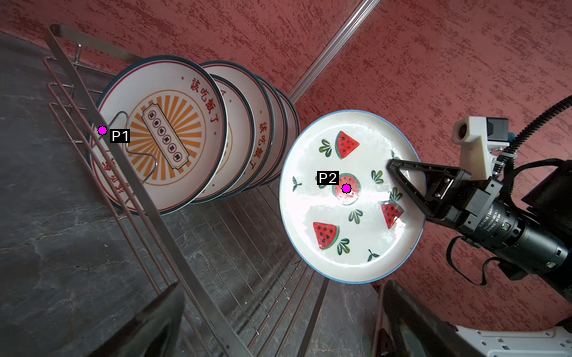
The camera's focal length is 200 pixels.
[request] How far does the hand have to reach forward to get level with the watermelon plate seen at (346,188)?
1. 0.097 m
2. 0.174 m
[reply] 2.
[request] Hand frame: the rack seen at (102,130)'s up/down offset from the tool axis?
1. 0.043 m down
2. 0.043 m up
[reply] 2.
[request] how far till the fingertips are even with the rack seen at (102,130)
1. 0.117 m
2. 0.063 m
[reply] 1.
